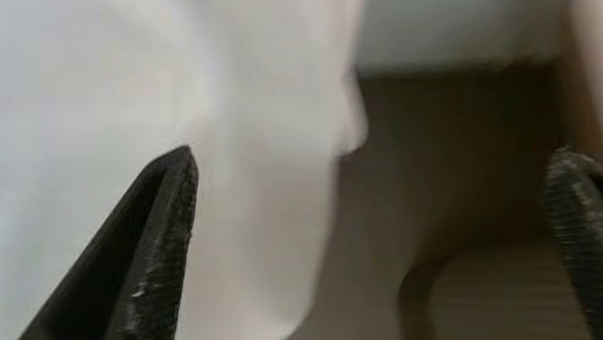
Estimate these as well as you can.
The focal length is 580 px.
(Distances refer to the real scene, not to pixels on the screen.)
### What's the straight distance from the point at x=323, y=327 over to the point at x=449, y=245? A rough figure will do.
The distance is about 198 millimeters.

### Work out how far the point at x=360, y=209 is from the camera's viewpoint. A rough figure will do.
Estimated at 736 millimeters.

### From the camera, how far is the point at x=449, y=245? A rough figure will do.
Maybe 758 millimeters.

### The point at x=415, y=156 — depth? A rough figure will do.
I'd say 759 millimeters.

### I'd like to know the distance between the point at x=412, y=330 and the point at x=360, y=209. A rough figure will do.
Close to 164 millimeters.

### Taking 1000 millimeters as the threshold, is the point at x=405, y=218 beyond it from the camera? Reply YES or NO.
NO

